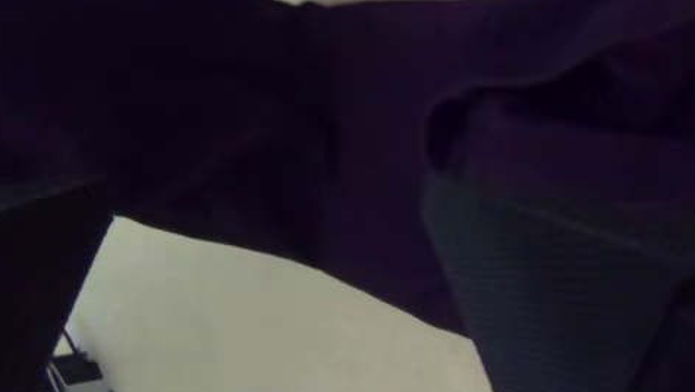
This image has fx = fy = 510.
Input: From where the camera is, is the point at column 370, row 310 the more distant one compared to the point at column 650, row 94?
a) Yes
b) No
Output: a
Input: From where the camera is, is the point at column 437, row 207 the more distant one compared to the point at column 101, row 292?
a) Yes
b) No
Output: b
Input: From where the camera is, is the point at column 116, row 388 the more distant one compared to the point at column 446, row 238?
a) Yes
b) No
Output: a
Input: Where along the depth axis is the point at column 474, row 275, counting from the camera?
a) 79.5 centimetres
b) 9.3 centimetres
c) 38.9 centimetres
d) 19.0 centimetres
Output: b
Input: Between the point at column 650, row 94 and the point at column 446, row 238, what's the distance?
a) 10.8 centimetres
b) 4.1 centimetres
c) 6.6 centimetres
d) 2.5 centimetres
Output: a
